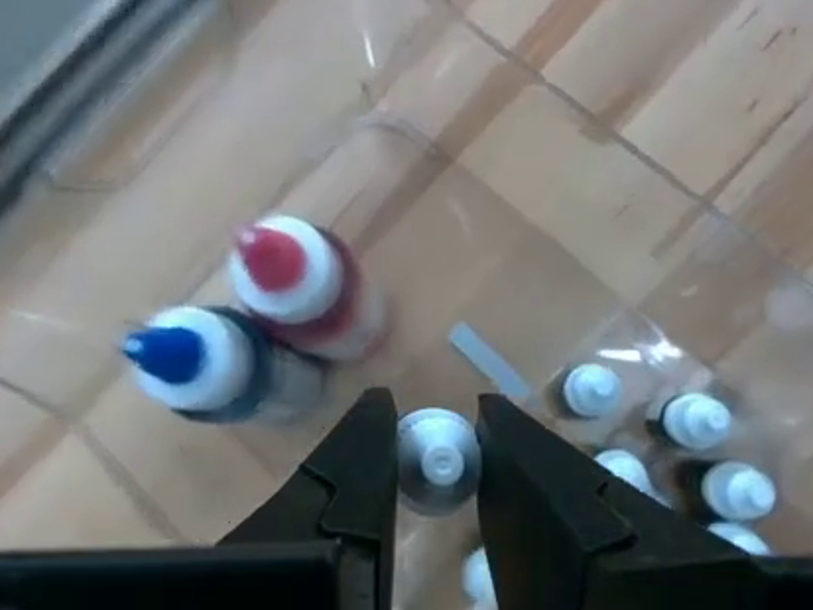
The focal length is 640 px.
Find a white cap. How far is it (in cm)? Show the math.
Position in the image: (739, 490)
Edges: (725, 518), (751, 467)
Span in pixels = sqrt((751 - 725)^2 + (518 - 467)^2) = 57 px
Actual span ≈ 1.8 cm
Depth = focal length * actual span / span in pixels = 640 * 1.8 / 57 = 20.2 cm
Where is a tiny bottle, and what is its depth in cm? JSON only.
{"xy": [298, 280], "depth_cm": 16.9}
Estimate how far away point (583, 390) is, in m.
0.237
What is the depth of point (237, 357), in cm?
17.1
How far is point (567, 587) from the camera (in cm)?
6.5
